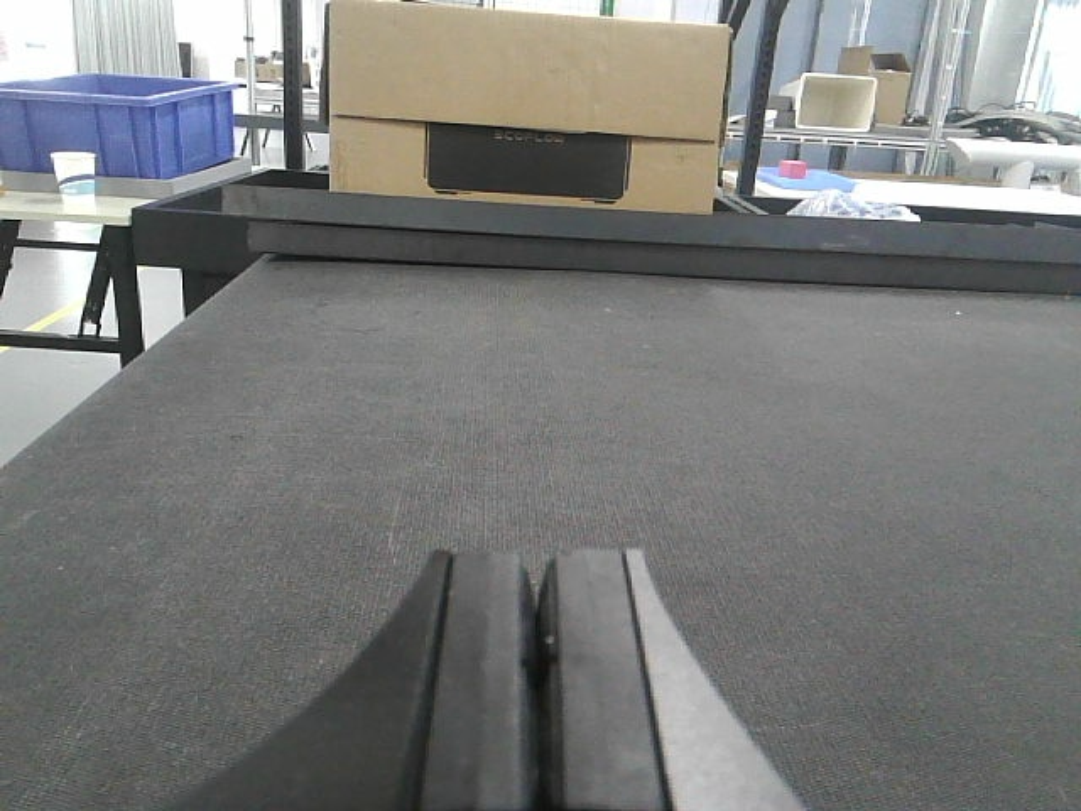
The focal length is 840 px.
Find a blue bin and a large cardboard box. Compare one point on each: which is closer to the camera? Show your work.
Blue bin: pixel (119, 124), depth ~ 143.2 cm
Large cardboard box: pixel (527, 110), depth ~ 94.5 cm
Depths: 94.5 < 143.2
Closer to the camera: large cardboard box
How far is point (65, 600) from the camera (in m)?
0.36
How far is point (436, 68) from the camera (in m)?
0.93
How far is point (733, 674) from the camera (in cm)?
33.6
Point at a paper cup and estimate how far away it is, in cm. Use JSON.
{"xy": [73, 169], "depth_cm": 136.6}
